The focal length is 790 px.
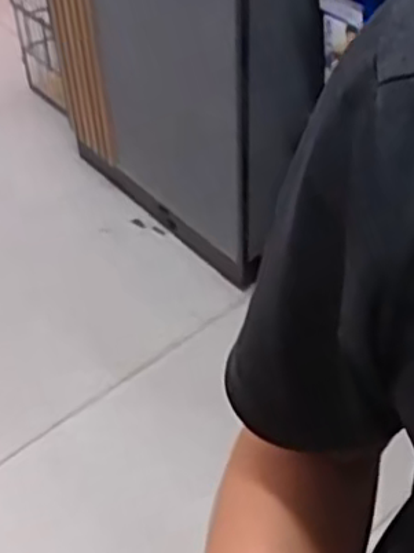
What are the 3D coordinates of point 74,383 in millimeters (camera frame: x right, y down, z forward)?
(-336, 274, 2109)

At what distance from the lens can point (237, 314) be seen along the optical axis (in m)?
2.18

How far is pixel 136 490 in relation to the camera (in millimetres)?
1774

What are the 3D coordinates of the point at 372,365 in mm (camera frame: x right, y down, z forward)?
(61, 33, 289)

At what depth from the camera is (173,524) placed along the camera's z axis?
173.2 cm

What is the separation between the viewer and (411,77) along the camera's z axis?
23.1 centimetres

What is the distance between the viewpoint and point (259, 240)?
6.467 feet

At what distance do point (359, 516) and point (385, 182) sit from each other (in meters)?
0.27

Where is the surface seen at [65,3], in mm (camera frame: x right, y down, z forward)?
(-419, -815, 2383)

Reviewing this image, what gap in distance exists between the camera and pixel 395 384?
290mm

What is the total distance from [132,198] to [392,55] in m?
2.35

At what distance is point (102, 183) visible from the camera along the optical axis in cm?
263.0

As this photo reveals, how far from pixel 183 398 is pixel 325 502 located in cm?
148.8

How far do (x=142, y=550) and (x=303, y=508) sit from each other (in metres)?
1.33

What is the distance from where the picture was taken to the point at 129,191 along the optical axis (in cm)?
259.9

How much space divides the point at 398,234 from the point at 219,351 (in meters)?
1.77

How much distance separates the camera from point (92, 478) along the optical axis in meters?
1.78
